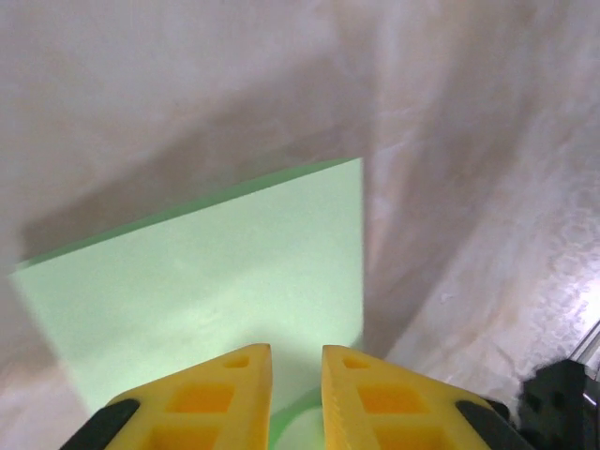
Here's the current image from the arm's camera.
1. Check whether the thin light green paper sheet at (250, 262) sits less than 6.3 centimetres away from the jaw tips. Return a boolean.
true
